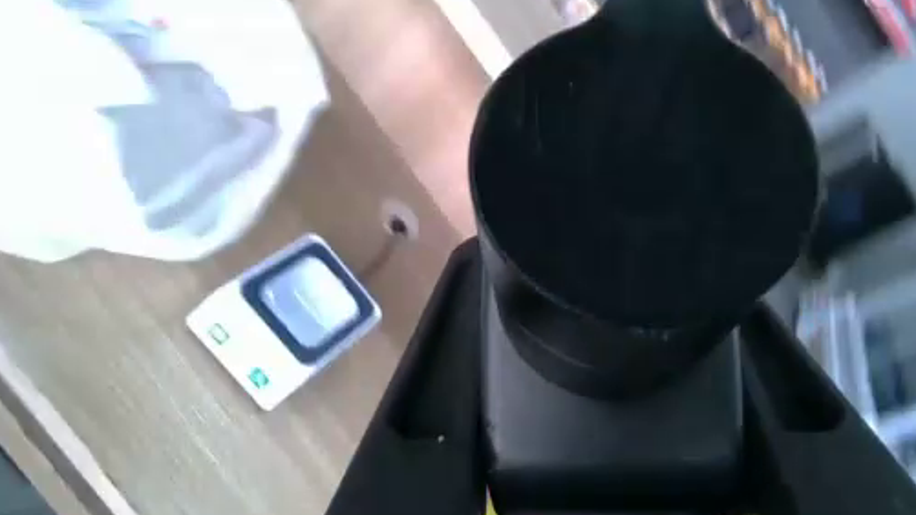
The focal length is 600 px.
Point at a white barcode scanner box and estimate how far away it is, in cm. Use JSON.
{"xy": [286, 316], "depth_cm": 45.4}
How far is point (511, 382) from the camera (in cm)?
8.2
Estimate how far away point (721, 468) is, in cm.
8.0
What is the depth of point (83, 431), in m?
0.39
